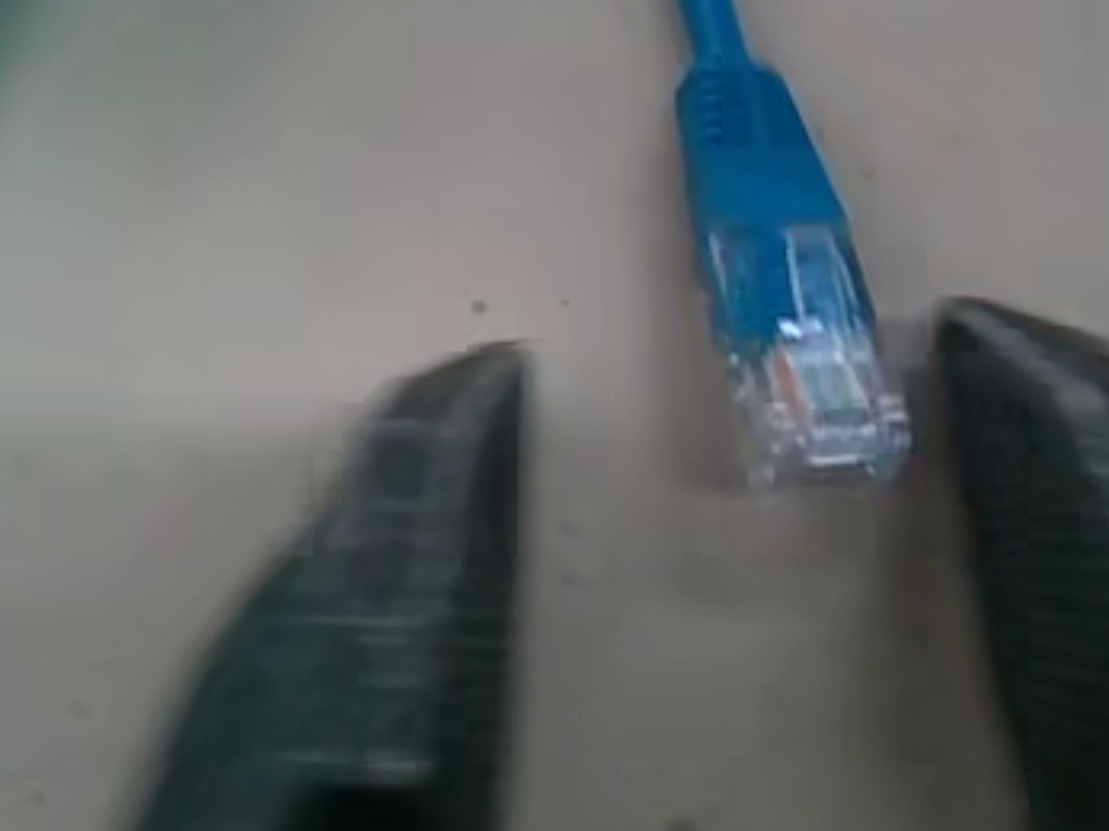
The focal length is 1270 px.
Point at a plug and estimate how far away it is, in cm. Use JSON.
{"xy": [822, 413], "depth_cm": 9.3}
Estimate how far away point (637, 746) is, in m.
0.09
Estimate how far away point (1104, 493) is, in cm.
7.6
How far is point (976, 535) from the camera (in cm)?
9.3
